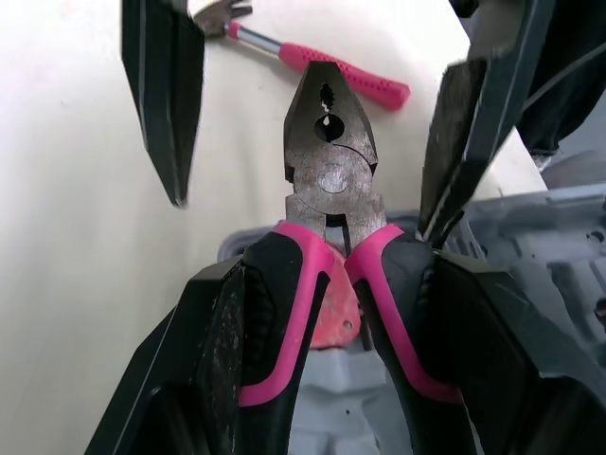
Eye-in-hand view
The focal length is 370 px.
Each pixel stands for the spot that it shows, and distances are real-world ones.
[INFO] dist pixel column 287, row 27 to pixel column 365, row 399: 0.277 m.
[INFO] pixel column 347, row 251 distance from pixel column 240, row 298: 0.034 m.
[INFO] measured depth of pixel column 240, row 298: 0.080 m.
